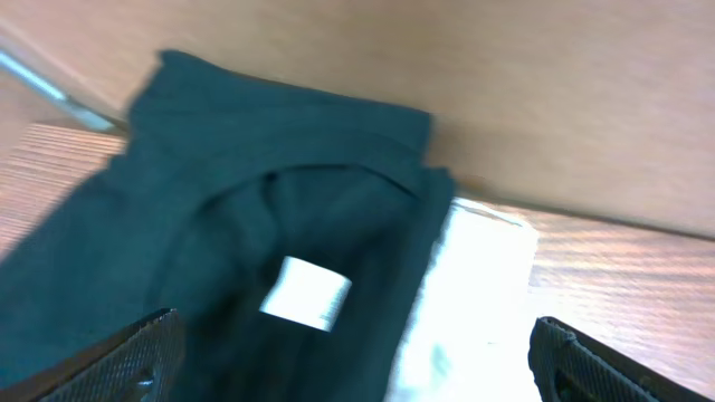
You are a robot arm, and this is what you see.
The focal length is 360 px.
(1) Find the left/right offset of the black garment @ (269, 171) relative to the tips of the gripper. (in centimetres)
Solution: 4.5 cm left, roughly.
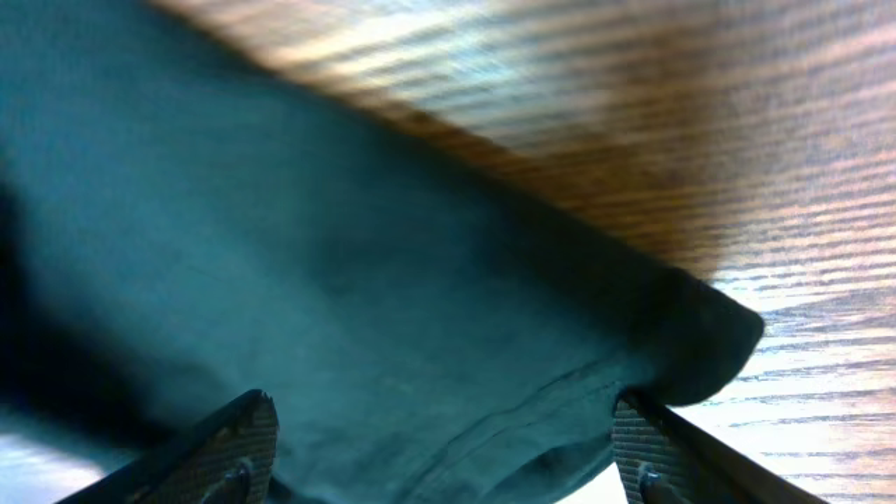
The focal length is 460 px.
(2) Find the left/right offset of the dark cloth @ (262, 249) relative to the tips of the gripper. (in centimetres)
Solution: 5.1 cm left, roughly.
